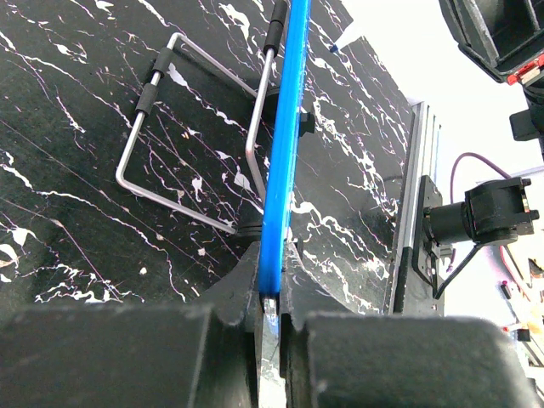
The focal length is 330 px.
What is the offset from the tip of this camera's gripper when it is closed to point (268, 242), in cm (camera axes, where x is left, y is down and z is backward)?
(0.0, -0.9, 5.2)

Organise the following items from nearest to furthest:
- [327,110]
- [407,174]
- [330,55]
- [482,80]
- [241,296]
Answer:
[241,296] → [327,110] → [330,55] → [407,174] → [482,80]

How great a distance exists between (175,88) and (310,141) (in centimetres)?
17.4

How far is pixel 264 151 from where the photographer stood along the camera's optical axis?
341 millimetres

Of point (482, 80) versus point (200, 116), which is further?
point (482, 80)

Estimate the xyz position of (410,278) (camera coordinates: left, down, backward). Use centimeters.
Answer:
(-19.7, 10.3, -47.6)

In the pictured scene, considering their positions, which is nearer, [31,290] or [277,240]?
[277,240]

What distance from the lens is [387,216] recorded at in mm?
485

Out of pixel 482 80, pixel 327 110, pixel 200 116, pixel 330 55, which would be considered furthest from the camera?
pixel 482 80

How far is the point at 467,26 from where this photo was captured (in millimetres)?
182

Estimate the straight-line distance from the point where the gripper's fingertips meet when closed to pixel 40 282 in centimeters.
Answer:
14.0

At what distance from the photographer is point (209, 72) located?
1.035 ft

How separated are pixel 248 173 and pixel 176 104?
8.9 cm

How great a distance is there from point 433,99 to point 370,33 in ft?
0.721

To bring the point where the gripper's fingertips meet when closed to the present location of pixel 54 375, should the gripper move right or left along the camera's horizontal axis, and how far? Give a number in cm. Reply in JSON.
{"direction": "left", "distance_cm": 1.8}

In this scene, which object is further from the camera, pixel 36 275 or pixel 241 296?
pixel 36 275

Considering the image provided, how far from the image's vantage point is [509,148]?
767mm

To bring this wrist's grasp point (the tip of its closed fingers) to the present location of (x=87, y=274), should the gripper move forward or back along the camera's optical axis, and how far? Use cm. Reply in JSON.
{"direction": "forward", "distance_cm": 5.7}

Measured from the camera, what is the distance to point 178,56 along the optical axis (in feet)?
0.967

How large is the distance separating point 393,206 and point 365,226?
0.092 meters

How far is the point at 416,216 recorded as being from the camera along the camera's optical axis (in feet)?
1.768

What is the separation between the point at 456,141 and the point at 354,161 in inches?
18.87

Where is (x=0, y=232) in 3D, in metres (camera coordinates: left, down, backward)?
(0.151, 0.014, -0.182)

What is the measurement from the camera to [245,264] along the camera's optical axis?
0.379 ft

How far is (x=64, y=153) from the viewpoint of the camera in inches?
8.38

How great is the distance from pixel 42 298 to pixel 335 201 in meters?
0.306

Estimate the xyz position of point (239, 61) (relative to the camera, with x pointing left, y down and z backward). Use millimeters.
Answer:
(36, -153, -347)
